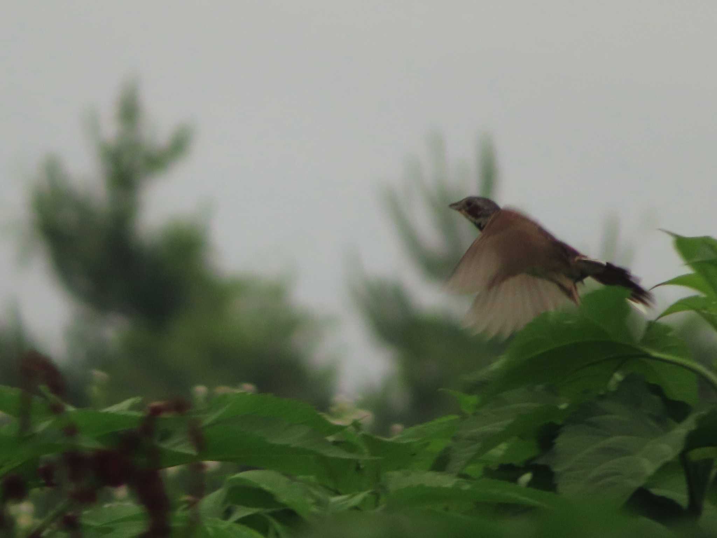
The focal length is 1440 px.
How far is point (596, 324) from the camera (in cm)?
75.8
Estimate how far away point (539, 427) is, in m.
0.77
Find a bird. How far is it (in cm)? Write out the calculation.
Pixel: (523, 270)
Edge pixels: (462, 256), (652, 297)
Apparent span = √((652 − 462)² + (297 − 256)²) = 194 px
Real span ≈ 14.8 cm
Distance from the camera = focal length × real span / apparent span = 1440 × 14.8 / 194 = 109.9 cm
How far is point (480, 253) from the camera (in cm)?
110.7
